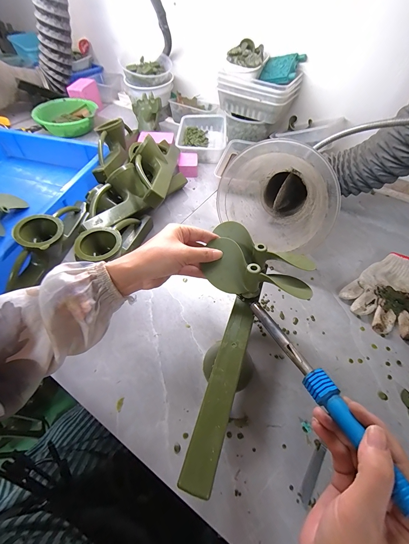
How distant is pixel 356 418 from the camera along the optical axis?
0.21 m

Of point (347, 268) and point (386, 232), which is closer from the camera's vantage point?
point (347, 268)

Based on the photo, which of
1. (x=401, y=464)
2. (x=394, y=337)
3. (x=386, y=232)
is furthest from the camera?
(x=386, y=232)

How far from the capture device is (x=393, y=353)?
419mm

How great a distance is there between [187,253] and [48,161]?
2.199 ft

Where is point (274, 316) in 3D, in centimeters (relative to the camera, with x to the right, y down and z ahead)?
(12.8, 8.2, 45.5)

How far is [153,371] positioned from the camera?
0.40 m

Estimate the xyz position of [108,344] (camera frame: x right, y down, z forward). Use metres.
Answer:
(-0.162, 0.122, 0.421)

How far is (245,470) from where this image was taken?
0.32 metres

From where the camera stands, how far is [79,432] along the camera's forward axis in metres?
0.47

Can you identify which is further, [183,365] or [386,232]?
[386,232]

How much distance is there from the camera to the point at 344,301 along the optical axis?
47.8 centimetres

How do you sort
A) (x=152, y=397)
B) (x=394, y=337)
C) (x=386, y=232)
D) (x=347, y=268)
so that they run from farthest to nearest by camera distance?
(x=386, y=232) > (x=347, y=268) > (x=394, y=337) > (x=152, y=397)

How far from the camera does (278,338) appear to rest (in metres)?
0.30

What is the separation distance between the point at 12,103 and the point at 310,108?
1.03 m

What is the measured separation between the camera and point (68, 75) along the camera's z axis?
908 millimetres

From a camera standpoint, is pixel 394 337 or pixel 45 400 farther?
pixel 45 400

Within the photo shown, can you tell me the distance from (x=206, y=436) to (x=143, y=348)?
190mm

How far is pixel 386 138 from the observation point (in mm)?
477

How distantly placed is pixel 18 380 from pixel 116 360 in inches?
5.62

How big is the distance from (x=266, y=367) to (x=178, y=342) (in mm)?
149

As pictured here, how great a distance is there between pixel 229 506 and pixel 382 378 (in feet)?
0.95

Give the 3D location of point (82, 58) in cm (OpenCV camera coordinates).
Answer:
(-48.6, -85.1, 99.3)
